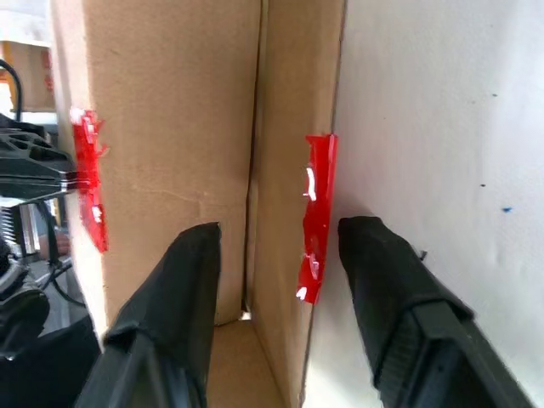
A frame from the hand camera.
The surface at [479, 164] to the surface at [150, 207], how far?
Approx. 3.7 inches
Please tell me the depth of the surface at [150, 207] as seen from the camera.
Approx. 4.3 inches
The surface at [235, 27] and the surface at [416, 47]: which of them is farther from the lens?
The surface at [235, 27]
